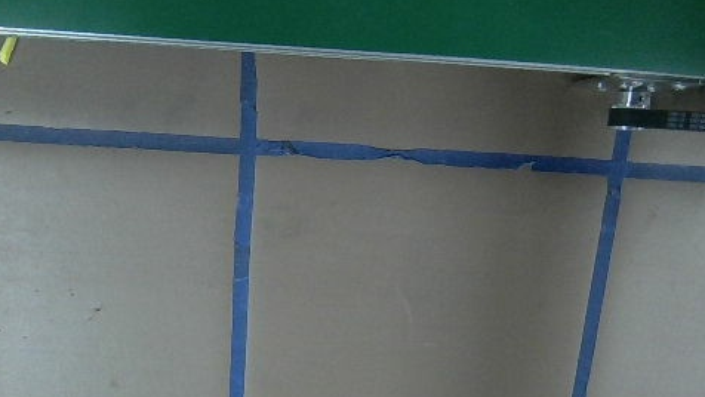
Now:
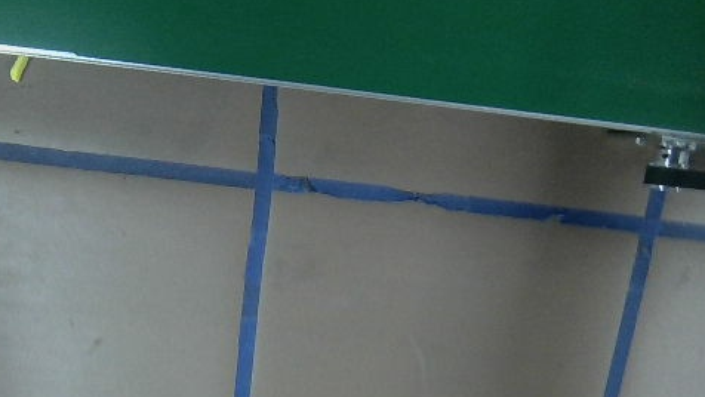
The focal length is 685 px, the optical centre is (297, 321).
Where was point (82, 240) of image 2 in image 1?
[77, 212]
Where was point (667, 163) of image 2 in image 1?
[628, 104]
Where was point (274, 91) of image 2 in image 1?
[252, 57]
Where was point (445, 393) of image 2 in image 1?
[431, 339]
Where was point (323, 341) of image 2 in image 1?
[313, 296]
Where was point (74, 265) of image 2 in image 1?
[71, 237]
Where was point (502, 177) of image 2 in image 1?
[474, 128]
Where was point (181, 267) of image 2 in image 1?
[173, 233]
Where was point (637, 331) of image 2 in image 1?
[610, 269]
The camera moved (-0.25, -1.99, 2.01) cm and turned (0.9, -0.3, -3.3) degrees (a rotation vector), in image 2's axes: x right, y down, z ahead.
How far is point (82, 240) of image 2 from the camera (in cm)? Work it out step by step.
In image 1: (77, 212)
Lens distortion: small
With the camera's turn undone = (77, 212) rotated by (-0.9, 0.3, 3.3) degrees = (88, 211)
Disparity in y = 211 - 240 = -29 px
Pixels from centre = 211 - 321 = -110 px
Depth = (focal length × move down - pixels from centre × move ahead) / disparity = (685 × (-1.99) - (-110) × 2.01) / (-29) = (-1363.15 - (-221.1)) / (-29) = -1142.05 / (-29) = 39.4 cm
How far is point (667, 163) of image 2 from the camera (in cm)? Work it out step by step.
In image 1: (628, 104)
Lens distortion: small
With the camera's turn undone = (628, 104) rotated by (-0.9, 0.3, 3.3) degrees = (643, 135)
Disparity in y = 135 - 163 = -28 px
Pixels from centre = 135 - 321 = -186 px
Depth = (focal length × move down - pixels from centre × move ahead) / disparity = (685 × (-1.99) - (-186) × 2.01) / (-28) = (-1363.15 - (-373.86)) / (-28) = -989.29 / (-28) = 35.3 cm
